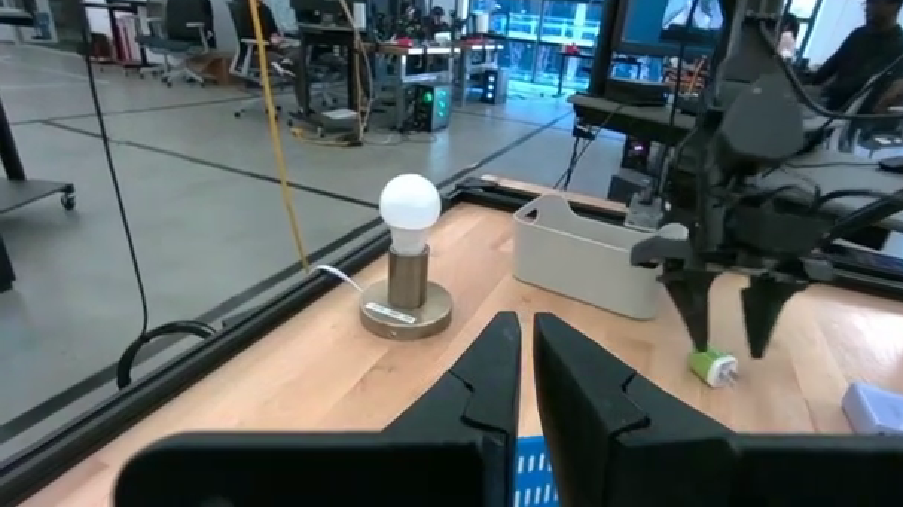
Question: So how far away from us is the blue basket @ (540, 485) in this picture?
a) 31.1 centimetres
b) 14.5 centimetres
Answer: a)

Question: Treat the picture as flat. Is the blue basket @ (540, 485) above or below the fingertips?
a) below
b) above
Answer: a)

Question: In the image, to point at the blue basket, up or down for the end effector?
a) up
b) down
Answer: b)

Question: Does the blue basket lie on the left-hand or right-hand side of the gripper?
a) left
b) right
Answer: b)

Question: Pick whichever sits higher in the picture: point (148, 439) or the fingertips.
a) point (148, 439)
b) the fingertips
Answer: b)

